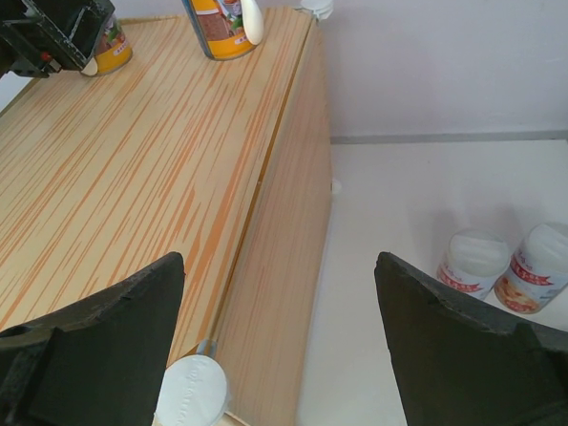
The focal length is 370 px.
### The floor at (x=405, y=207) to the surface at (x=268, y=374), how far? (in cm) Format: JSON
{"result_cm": 39.6}

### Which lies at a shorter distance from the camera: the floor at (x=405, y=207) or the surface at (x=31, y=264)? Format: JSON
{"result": "surface at (x=31, y=264)"}

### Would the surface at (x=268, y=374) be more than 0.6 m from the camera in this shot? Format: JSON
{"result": false}

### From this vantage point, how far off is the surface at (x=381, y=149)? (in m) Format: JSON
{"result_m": 0.690}

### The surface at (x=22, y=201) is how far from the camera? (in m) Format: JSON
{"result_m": 0.294}

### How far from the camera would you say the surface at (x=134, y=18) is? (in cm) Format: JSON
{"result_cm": 46.9}

